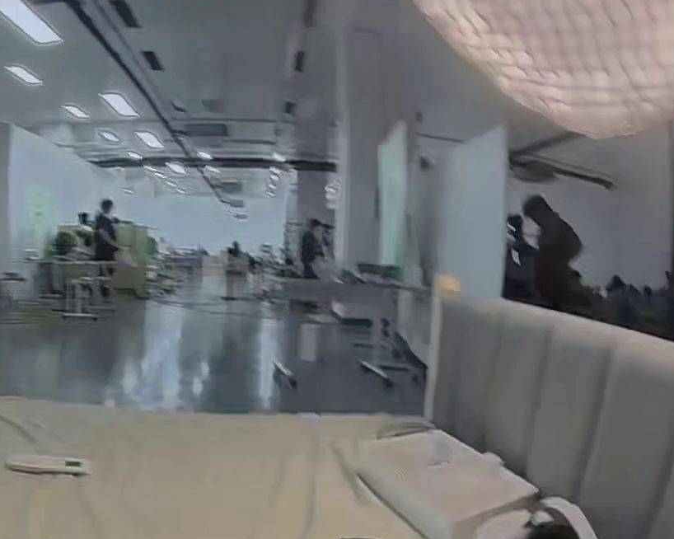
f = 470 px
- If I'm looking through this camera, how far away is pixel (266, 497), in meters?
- 0.748 m.
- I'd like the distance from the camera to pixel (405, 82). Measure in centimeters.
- 665.6 cm.
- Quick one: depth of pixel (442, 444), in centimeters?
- 77.6 cm.
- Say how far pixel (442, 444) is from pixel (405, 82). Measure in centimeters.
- 665.5 cm.
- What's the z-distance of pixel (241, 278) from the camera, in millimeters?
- 7166 mm.
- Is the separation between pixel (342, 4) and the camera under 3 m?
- No.
